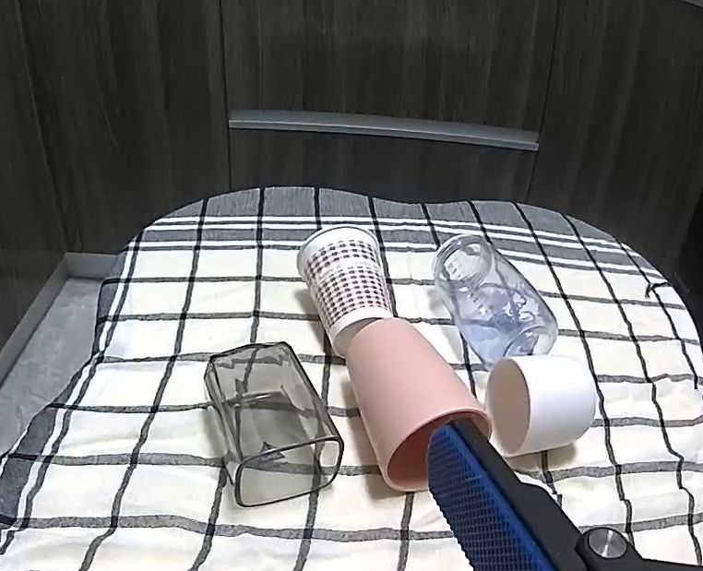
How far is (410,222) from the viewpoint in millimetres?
627

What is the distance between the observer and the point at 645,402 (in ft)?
1.435

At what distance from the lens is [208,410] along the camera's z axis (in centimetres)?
39.1

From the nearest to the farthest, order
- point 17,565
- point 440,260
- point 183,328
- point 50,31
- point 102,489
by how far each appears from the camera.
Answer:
point 17,565 < point 102,489 < point 183,328 < point 440,260 < point 50,31

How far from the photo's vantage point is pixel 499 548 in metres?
0.087

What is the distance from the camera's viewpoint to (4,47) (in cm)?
79.4

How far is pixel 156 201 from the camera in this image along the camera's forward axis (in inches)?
43.13

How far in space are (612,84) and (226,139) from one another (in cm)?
75.7

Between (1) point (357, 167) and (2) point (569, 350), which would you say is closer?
(2) point (569, 350)

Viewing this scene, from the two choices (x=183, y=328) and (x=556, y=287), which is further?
(x=556, y=287)

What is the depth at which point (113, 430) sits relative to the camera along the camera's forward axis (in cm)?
36.1

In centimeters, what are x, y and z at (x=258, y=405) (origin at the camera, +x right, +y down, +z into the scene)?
(-5.5, 7.4, 34.2)

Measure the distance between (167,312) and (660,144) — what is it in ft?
3.365

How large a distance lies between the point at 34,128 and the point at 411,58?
0.731 meters

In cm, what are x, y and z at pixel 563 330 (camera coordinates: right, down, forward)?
(20.1, 4.2, 50.4)

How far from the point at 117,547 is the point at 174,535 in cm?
3.6

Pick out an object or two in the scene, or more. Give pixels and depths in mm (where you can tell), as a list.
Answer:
- grey floor strip [43, 358]: 1024 mm
- smoky square glass [274, 427]
- pink cup [412, 409]: 331 mm
- white cup [543, 404]: 353 mm
- clear glass [495, 304]
- patterned paper cup [345, 277]: 443 mm

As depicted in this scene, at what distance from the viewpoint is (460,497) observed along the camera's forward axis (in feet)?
0.334
